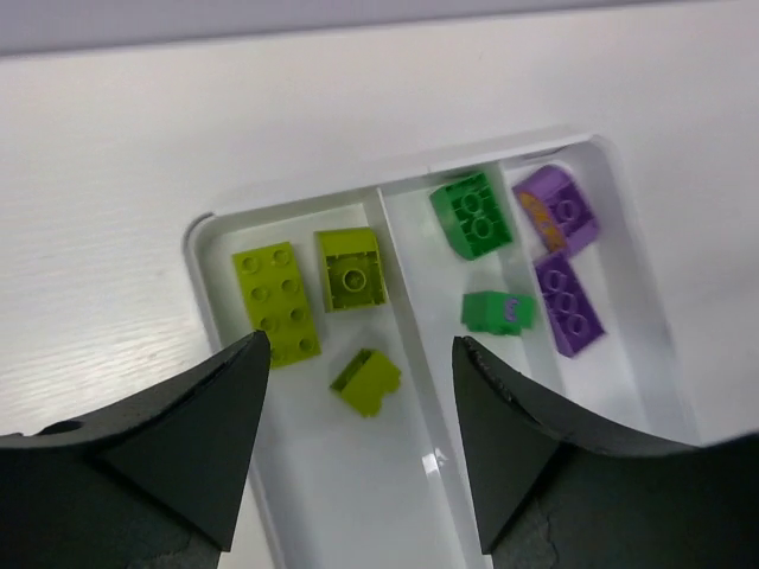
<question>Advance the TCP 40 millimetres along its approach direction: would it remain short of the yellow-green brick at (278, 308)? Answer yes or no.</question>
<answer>Yes</answer>
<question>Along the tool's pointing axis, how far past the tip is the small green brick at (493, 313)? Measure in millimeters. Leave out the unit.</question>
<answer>78</answer>
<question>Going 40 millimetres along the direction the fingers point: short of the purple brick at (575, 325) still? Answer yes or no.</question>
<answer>Yes</answer>
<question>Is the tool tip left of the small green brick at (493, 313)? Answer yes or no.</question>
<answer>Yes</answer>
